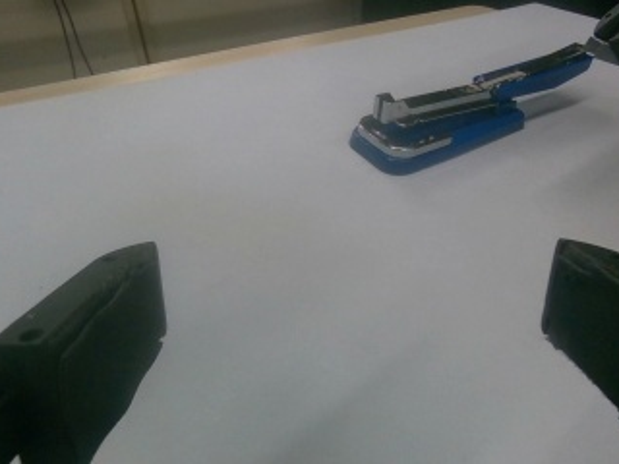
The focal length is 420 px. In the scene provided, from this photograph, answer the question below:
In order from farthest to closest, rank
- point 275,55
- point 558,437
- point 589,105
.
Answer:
point 275,55 > point 589,105 > point 558,437

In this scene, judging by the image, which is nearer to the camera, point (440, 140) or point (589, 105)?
point (440, 140)

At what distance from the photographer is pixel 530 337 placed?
0.590ft

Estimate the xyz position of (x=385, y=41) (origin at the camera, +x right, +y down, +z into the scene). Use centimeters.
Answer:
(8.5, -21.1, 46.3)

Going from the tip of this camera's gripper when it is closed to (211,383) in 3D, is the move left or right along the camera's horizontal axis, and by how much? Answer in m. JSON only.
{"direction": "left", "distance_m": 0.048}

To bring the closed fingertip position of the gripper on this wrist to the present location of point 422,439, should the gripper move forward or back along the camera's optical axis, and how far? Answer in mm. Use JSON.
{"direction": "forward", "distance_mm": 35}

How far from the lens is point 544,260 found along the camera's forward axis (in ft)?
0.705

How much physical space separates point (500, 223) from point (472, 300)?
0.210ft

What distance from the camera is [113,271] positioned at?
3.04 inches

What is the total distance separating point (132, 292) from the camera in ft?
0.253

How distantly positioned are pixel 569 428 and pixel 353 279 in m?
0.103

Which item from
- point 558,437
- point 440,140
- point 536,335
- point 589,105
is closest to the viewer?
point 558,437

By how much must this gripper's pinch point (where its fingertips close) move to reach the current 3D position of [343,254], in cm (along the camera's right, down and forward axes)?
(0.7, 0.4, 10.5)

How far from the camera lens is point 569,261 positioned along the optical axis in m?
0.081

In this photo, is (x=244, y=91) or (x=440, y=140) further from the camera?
(x=244, y=91)

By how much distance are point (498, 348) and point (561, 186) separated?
142 mm

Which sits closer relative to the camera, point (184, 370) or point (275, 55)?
point (184, 370)

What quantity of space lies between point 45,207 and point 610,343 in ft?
0.894

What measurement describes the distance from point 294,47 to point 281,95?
0.192 meters

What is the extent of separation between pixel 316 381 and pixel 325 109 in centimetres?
23.8

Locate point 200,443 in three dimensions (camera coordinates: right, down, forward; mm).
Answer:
(-38, 75, 147)

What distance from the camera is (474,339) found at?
179 mm

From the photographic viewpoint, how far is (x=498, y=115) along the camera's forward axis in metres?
0.307

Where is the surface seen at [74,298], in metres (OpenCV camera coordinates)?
(-0.038, 0.011, 0.068)

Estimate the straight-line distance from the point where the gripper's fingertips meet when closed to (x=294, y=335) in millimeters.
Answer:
79

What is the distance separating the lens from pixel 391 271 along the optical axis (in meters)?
0.209

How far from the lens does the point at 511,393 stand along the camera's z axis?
0.527 feet
